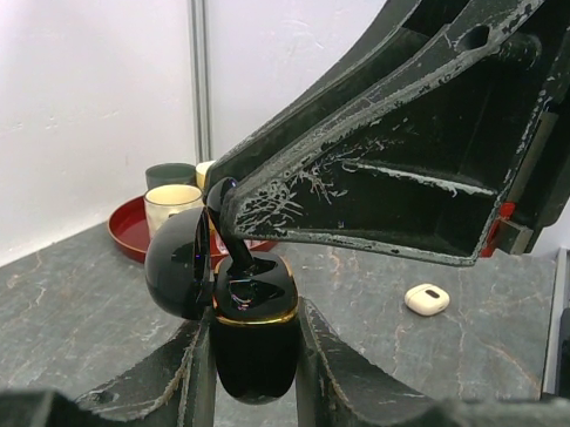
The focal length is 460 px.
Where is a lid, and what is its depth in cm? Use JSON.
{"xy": [175, 278], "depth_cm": 11.0}
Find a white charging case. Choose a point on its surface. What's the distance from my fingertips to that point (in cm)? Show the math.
Where the fingertips would meet: at (258, 312), depth ≈ 14.9 cm
White charging case: at (427, 299), depth ≈ 57.6 cm
Ahead = object depth − fingertip depth = 57.6 − 14.9 = 42.7 cm
Right of the fingertips ≈ 20.7 cm
Down from the fingertips ≈ 3.8 cm
Total distance = √(ahead² + right² + down²) = √(42.7² + 20.7² + 3.8²) = 47.6 cm
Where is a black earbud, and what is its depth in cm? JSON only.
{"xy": [232, 243], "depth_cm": 13.3}
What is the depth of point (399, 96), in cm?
11.9
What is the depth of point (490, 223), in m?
0.139
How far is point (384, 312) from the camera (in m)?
0.585
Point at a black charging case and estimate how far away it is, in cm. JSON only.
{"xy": [256, 352], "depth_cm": 11.7}
